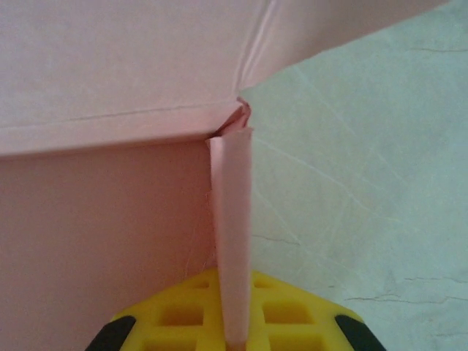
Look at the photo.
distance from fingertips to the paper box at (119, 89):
70mm
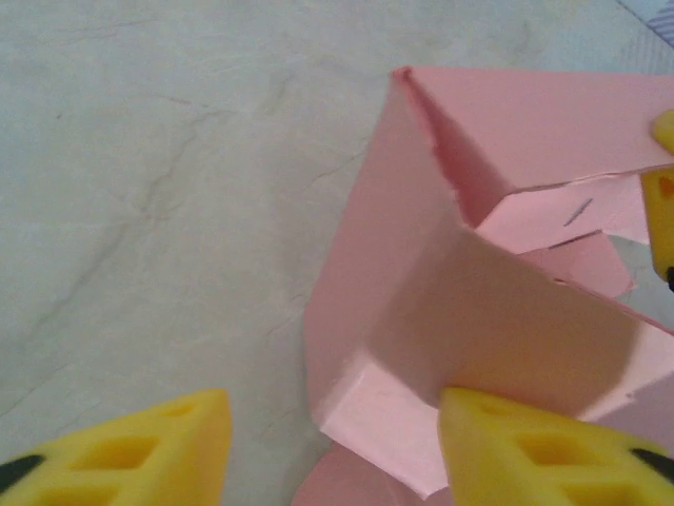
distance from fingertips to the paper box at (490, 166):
61mm
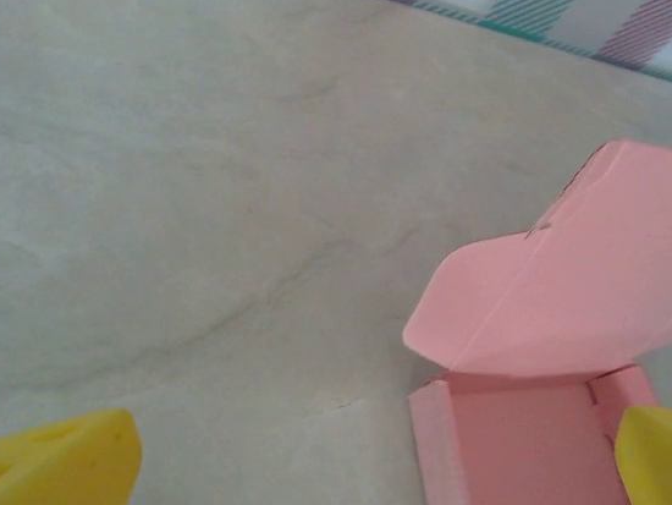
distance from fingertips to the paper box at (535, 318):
163mm
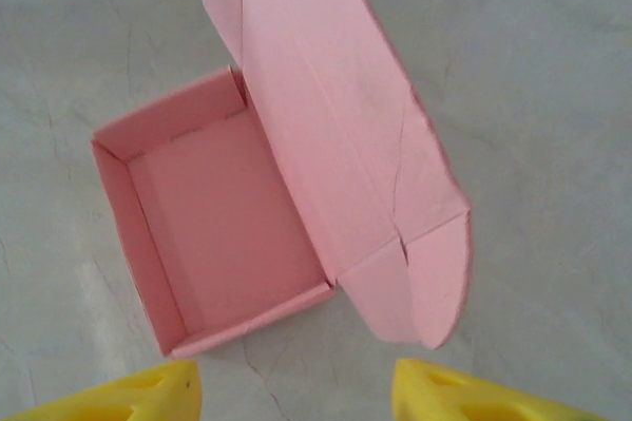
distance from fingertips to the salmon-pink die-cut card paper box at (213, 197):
216mm
